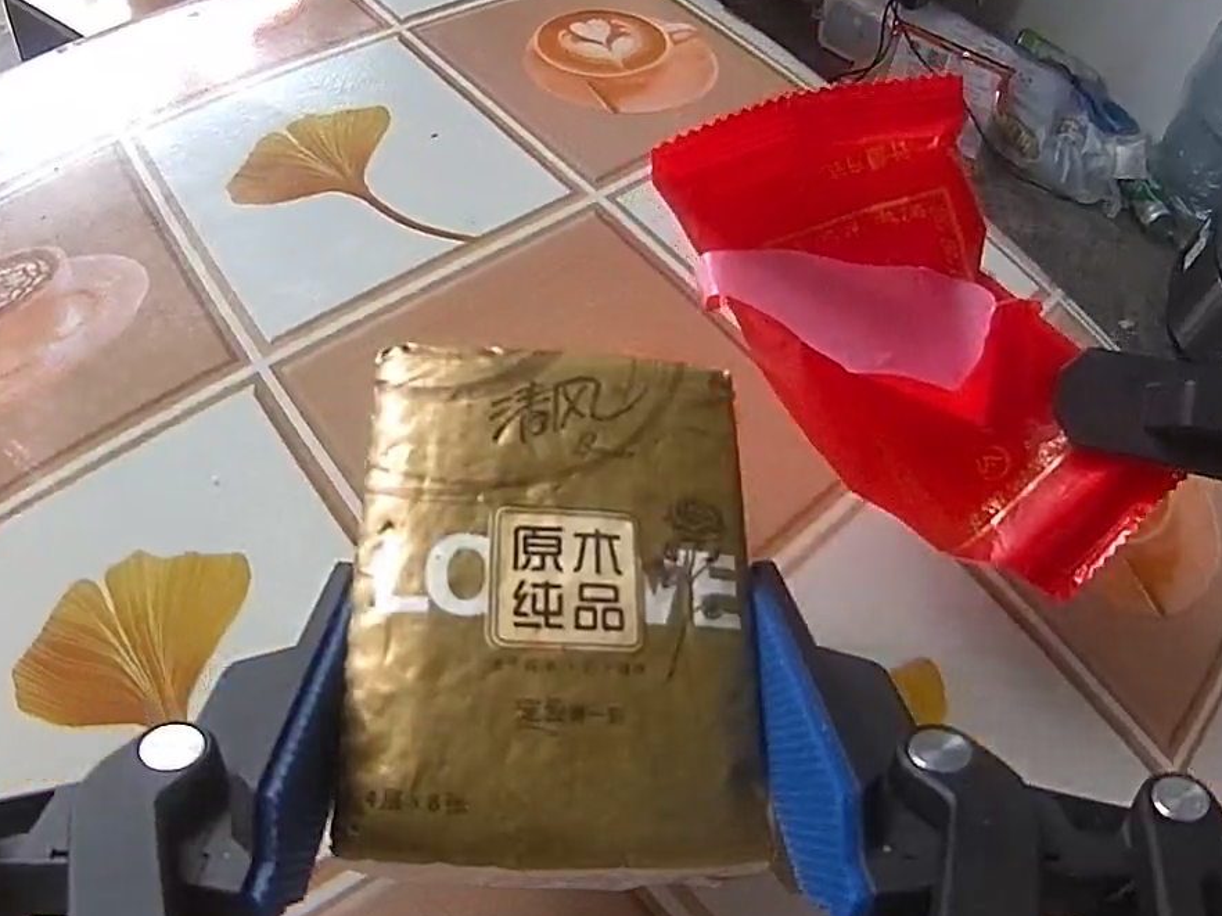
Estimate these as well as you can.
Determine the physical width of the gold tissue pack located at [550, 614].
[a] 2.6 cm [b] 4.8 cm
[b]
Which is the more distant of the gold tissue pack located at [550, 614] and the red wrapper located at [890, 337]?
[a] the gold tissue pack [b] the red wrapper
[b]
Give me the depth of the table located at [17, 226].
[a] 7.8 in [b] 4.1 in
[a]
